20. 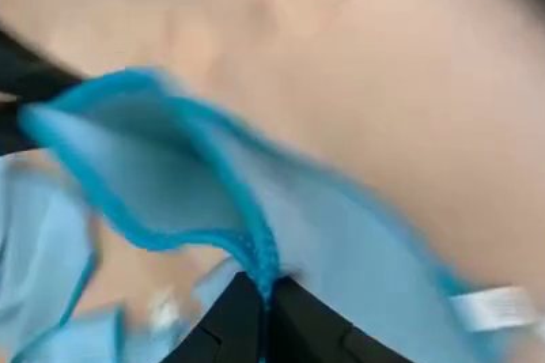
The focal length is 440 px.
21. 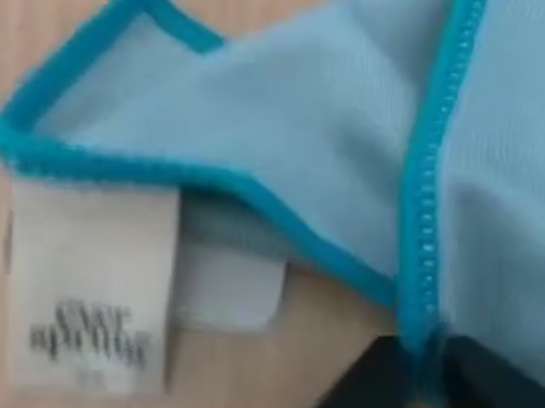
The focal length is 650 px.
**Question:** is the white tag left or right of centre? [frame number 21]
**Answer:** left

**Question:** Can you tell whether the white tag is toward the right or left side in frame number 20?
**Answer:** right

